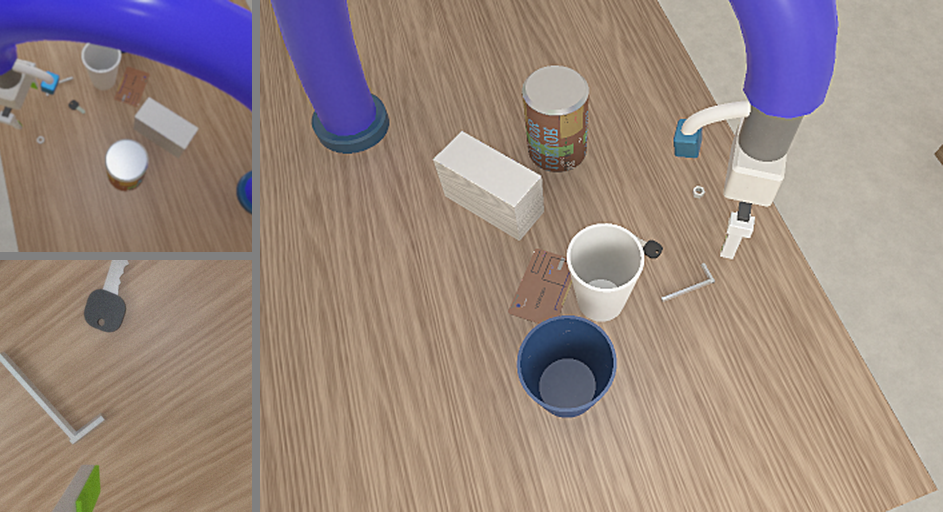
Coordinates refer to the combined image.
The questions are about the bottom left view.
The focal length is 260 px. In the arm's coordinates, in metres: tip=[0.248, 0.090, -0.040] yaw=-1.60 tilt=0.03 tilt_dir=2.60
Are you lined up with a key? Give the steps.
Key: at (107, 301)
Where the gripper would land: (180, 446)
Error right in the picture ≈ -0.039 m
Error up in the picture ≈ 0.085 m
Picture right, in the arm's axes = (cos(yaw), sin(yaw)) = (cos(-1.60), sin(-1.60)) = (-0.029, -1.000)
Picture up, in the arm's axes = (-sin(yaw), cos(yaw)) = (1.000, -0.029)
Move = error right × picture right + error up × picture up = -0.039 × (-0.029, -1.000) + 0.085 × (1.000, -0.029) = (0.086, 0.037) m
New position = tip + move = (0.248, 0.090) + (0.086, 0.037) = (0.334, 0.127) m
Distance to move = √(0.086² + 0.037²) = 0.094 m
Lined up (within 0.02 m)? 0.094 ≥ 0.02, so no
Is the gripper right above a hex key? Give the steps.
Hex key: at (48, 406)
Where the gripper would land: (180, 446)
Error right in the picture ≈ -0.077 m
Error up in the picture ≈ 0.027 m
Picture right, in the arm's axes = (cos(yaw), sin(yaw)) = (cos(-1.60), sin(-1.60)) = (-0.029, -1.000)
Picture up, in the arm's axes = (-sin(yaw), cos(yaw)) = (1.000, -0.029)
Move = error right × picture right + error up × picture up = -0.077 × (-0.029, -1.000) + 0.027 × (1.000, -0.029) = (0.029, 0.076) m
New position = tip + move = (0.248, 0.090) + (0.029, 0.076) = (0.277, 0.166) m
Distance to move = √(0.029² + 0.076²) = 0.081 m
Lined up (within 0.02 m)? 0.081 ≥ 0.02, so no
